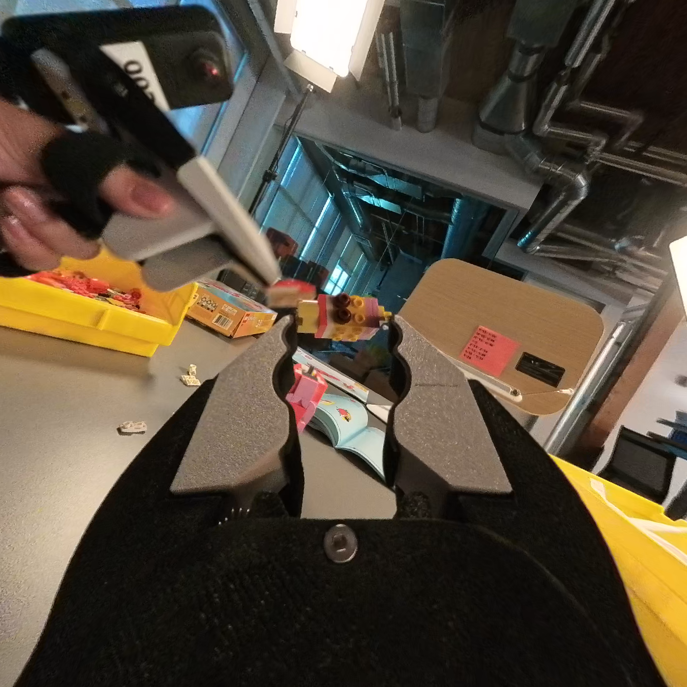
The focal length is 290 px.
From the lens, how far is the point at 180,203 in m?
0.14

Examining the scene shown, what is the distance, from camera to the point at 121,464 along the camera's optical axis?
0.624ft

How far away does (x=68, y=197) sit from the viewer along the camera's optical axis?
0.13 meters

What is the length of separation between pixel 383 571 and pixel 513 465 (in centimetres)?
4.0

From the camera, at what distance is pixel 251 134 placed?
10.734 ft

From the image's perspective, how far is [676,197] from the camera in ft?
8.13

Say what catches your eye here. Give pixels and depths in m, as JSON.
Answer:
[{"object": "yellow-and-pink brick assembly", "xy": [342, 316], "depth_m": 0.133}]

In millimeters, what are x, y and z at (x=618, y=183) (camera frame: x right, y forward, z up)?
(2570, 2694, 1496)

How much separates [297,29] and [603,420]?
3215mm

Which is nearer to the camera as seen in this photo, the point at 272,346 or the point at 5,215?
the point at 272,346

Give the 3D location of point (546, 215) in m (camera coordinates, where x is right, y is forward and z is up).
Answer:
(1.962, 2.790, 1.242)

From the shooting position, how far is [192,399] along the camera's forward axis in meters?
0.09

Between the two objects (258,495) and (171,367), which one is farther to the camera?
(171,367)

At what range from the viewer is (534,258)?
3.77 metres

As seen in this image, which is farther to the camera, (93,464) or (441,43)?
(441,43)

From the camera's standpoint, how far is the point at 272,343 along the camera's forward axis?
111 mm

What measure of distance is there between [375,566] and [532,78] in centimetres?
309.3

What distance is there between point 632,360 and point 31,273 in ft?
11.09
